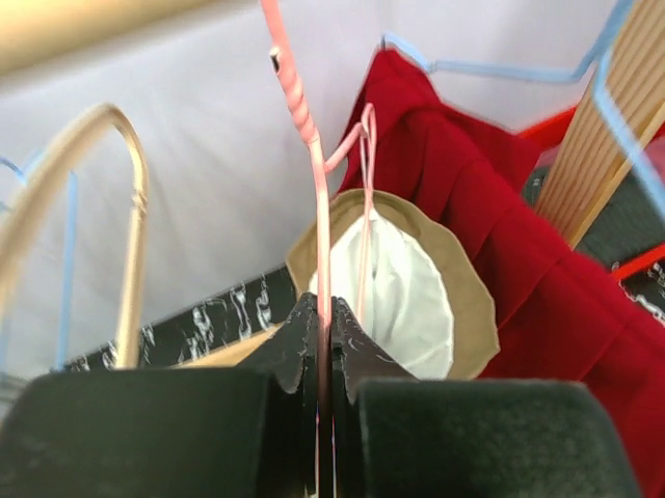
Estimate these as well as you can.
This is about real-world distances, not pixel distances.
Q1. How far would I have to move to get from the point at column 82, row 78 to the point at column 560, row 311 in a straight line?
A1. About 0.440 meters

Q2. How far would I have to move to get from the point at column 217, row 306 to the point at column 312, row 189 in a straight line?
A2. About 0.270 meters

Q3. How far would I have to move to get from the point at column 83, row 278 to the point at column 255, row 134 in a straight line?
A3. About 0.314 meters

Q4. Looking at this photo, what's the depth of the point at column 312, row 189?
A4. About 0.601 meters

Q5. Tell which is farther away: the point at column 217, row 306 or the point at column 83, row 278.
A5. The point at column 217, row 306

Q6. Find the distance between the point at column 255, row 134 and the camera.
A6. About 0.488 meters

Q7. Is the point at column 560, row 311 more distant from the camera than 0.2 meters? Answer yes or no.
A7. Yes

